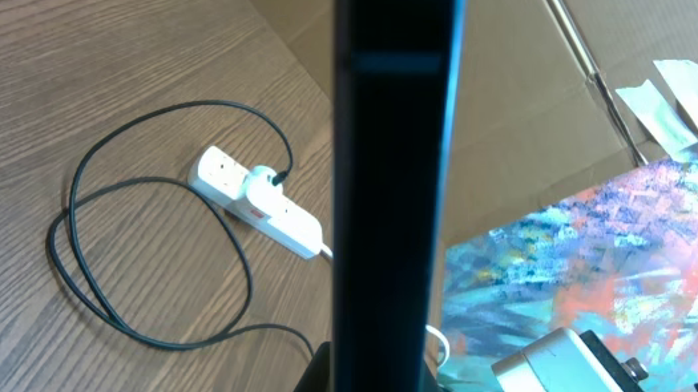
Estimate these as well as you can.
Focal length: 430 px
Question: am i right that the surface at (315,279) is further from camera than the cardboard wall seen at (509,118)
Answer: No.

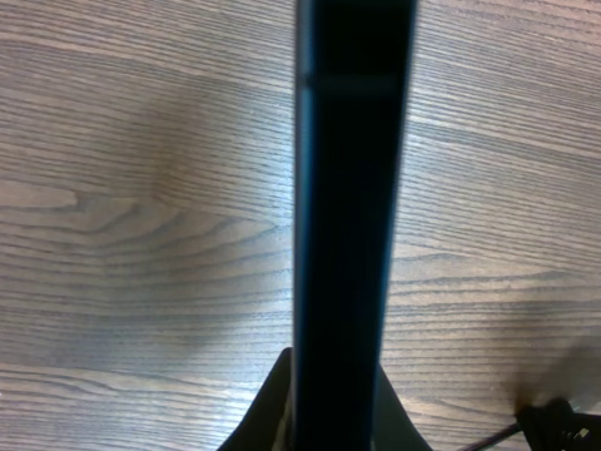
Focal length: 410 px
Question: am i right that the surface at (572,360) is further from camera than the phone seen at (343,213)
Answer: Yes.

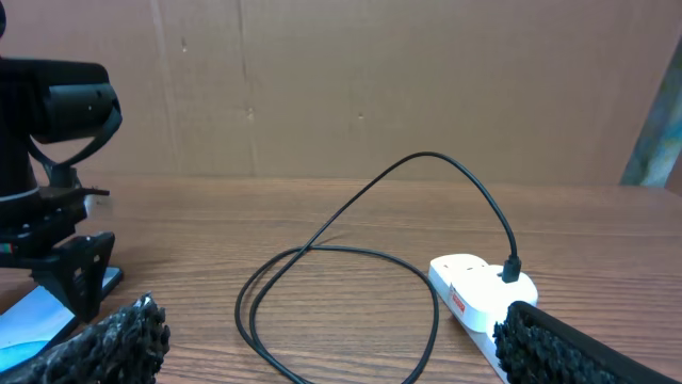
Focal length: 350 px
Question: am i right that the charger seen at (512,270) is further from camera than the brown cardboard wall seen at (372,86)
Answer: No.

